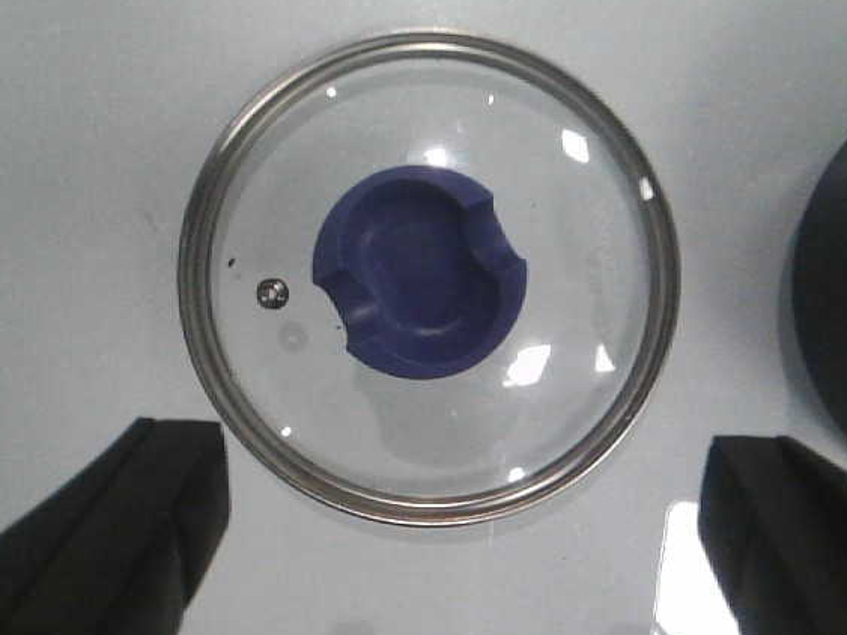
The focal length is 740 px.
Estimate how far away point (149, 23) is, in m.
0.265
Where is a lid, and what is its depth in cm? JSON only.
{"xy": [428, 267], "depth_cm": 21.2}
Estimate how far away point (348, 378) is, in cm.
26.3
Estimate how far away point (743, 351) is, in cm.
26.4
